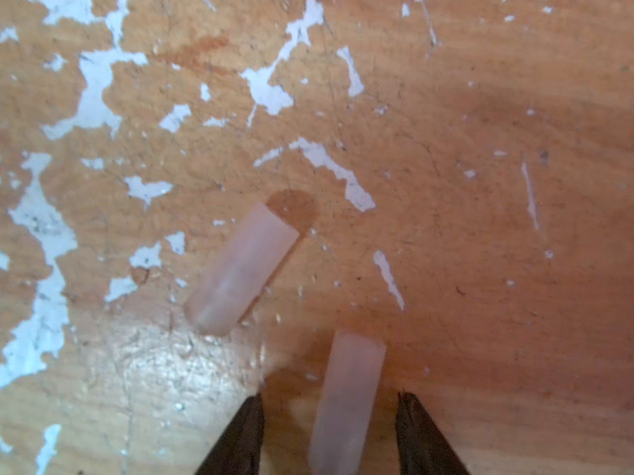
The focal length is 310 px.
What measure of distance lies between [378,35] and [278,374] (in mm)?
104

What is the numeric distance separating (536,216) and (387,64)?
0.214ft

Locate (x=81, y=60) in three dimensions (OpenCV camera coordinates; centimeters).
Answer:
(-7.3, -5.2, 10.0)

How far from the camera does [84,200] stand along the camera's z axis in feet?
0.33

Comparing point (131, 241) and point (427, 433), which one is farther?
point (131, 241)

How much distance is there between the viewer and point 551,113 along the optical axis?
0.313ft

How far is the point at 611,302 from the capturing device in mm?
96

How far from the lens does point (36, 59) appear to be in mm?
101

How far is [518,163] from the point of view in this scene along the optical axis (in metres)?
0.10

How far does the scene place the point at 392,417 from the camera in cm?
9.9

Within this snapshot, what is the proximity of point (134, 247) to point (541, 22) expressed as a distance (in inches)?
5.69

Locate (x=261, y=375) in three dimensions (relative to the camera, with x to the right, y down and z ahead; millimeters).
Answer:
(-17, 40, 100)

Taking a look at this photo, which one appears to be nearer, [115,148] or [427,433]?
[427,433]

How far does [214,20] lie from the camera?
9.9 cm

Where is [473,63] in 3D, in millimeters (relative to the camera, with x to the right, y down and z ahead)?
(50, -52, 96)

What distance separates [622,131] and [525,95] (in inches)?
1.30

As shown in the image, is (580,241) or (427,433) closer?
(427,433)

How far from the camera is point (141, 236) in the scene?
101 mm

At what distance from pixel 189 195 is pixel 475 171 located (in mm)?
90

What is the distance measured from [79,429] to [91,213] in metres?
0.06

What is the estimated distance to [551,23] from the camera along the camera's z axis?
9.5 cm
